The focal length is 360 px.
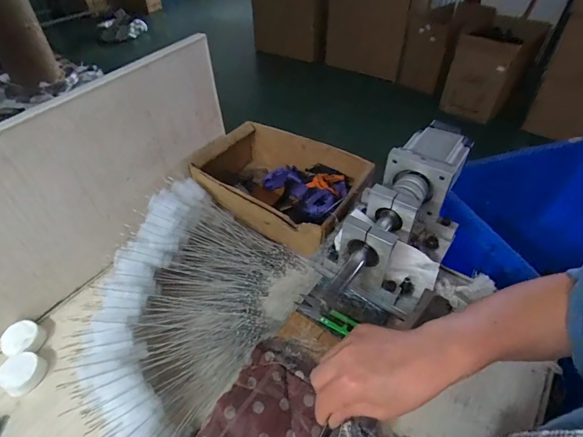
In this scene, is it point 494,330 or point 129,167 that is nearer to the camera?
point 494,330

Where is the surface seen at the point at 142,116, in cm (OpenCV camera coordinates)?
(-23.1, -15.7, 54.3)

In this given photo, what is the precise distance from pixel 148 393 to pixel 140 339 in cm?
6.8

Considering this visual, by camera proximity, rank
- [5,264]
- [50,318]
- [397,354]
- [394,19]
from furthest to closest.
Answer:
[50,318], [5,264], [394,19], [397,354]

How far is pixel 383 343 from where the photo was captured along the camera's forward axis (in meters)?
0.318

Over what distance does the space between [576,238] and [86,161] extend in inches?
42.17

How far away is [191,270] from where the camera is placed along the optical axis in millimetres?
525

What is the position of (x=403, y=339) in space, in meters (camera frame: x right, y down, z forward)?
(0.097, 0.106, 0.323)

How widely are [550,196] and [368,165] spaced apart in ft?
1.715

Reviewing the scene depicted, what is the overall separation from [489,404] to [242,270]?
14.15 inches

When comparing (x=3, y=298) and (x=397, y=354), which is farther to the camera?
(x=3, y=298)

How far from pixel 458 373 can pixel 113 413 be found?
340mm

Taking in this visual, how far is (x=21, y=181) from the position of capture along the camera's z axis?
1.397 feet

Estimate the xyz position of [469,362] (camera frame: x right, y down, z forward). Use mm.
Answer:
(144, 117, 304)

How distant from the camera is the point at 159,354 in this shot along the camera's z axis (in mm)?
438

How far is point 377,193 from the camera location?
45.4cm

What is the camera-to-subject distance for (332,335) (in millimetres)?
455

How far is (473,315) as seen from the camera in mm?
341

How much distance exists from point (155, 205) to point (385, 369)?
39.2cm

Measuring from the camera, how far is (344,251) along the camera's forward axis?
1.475 feet

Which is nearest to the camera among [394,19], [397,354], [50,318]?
[397,354]

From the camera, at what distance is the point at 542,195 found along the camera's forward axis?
87.2 cm

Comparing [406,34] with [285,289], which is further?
[285,289]
